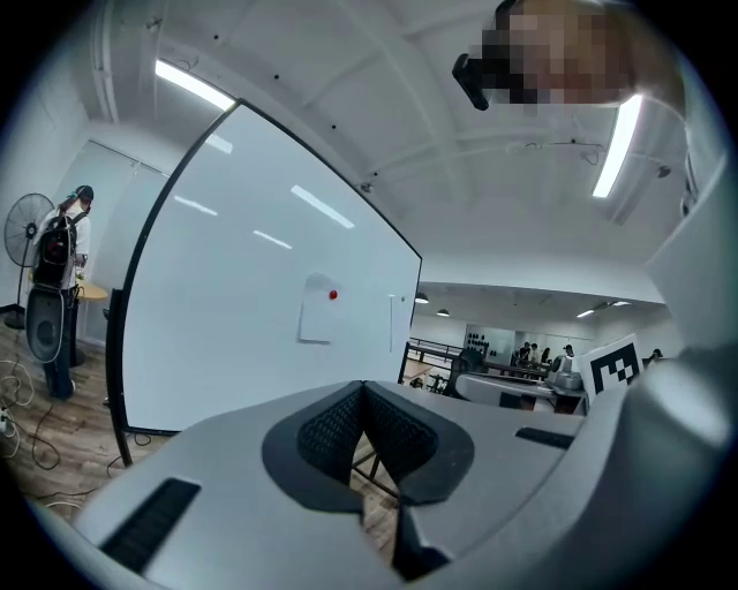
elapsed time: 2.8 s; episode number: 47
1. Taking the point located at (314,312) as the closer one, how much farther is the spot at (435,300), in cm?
483.3
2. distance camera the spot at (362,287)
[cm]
68.2
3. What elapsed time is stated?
2.8 s
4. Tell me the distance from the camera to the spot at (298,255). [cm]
46.1
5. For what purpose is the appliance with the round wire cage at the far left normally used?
It is normally used to circulate air and cool people or a room.
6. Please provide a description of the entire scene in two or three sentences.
A fisheye view over a grey gripper with dark textured fingers shows a large whiteboard holding a piece of paper and a small round red object. To the left, a person wearing a backpack stands near a fan, with cables lying on the floor. Several other people and assorted equipment are visible in the background on the right, beneath bright ceiling lights.
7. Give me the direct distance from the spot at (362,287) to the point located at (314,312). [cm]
23.4
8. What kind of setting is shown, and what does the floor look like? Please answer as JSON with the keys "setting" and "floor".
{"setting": "indoor room", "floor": "wood-look planks"}
